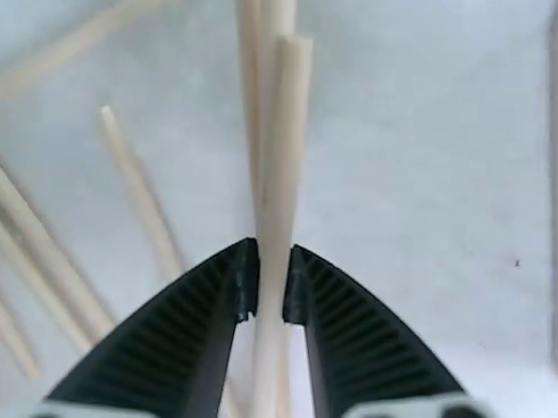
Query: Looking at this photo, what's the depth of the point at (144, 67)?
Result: Estimated at 14.2 cm.
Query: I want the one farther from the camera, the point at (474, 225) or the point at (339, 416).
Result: That would be the point at (474, 225).
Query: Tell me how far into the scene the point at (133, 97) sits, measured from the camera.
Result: About 14.5 cm.
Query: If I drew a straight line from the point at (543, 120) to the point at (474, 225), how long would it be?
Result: They're about 3.7 cm apart.
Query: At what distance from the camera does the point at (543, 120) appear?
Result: Close to 15.2 cm.
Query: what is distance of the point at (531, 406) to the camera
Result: Looks like 19.0 cm.
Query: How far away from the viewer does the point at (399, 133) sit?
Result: That's 15.2 cm.
